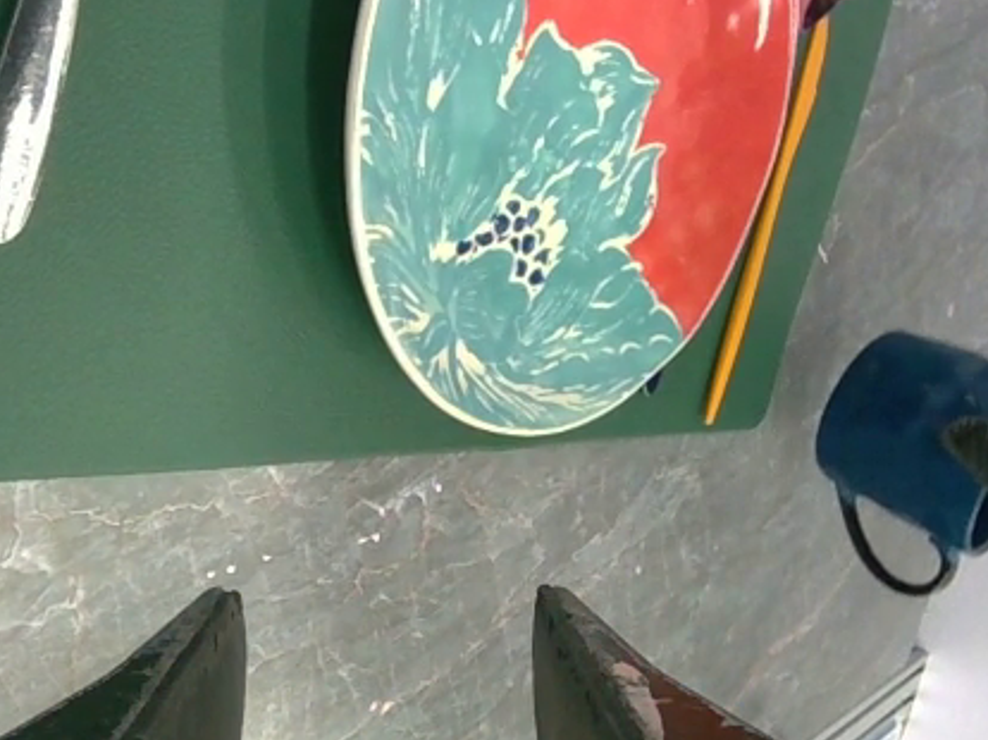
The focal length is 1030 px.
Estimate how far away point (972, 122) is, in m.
0.592
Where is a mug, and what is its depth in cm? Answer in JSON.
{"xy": [919, 383], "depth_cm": 47.9}
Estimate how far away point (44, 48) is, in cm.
22.6
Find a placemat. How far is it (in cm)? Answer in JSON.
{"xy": [153, 340], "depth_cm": 27.6}
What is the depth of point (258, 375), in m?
0.304
